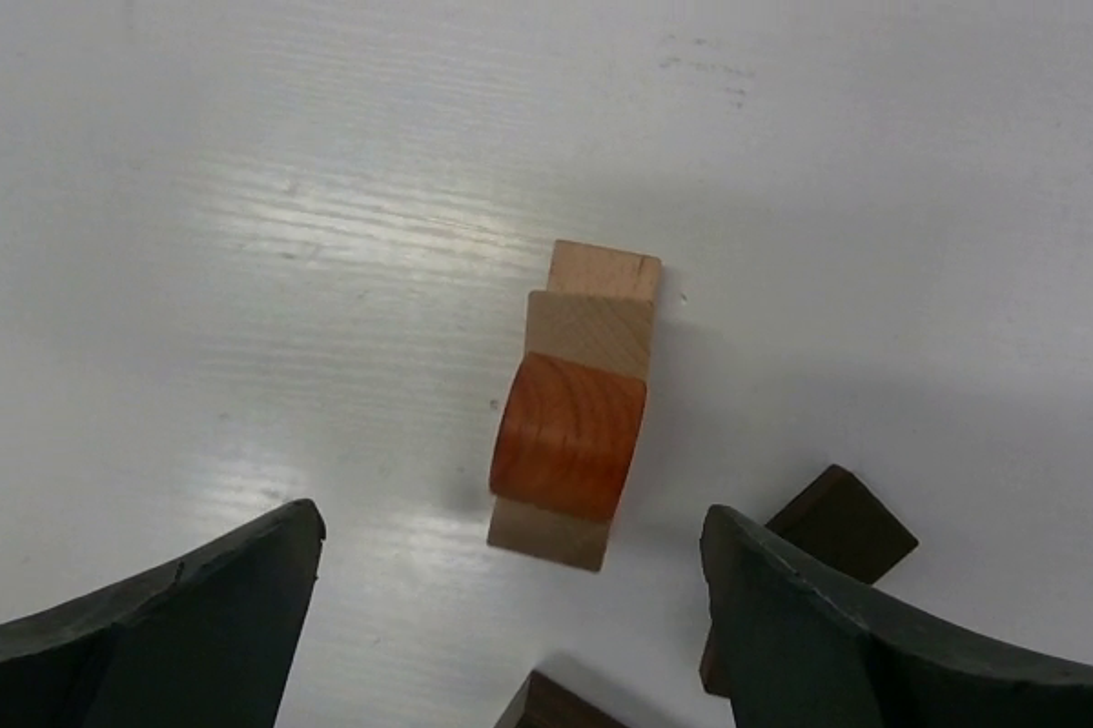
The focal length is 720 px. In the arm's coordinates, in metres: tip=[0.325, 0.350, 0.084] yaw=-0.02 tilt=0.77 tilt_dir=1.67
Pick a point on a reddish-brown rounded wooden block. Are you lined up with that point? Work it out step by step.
Reddish-brown rounded wooden block: at (569, 428)
Spot straight below the gripper: (520, 504)
Gap right in the picture ≈ 0.012 m
Gap up in the picture ≈ 0.018 m
Picture right, in the arm's axes = (cos(yaw), sin(yaw)) = (cos(-0.02), sin(-0.02)) = (1.000, -0.020)
Picture up, in the arm's axes = (-sin(yaw), cos(yaw)) = (0.020, 1.000)
Move = gap right * picture right + gap up * picture up = 0.012 * (1.000, -0.020) + 0.018 * (0.020, 1.000) = (0.012, 0.018) m
Target = tip + move = (0.325, 0.350) + (0.012, 0.018) = (0.337, 0.368) m
Distance to move = sqrt(0.012^2 + 0.018^2) = 0.022 m
Lined up (within 0.02 m)? 0.022 >= 0.02, so no
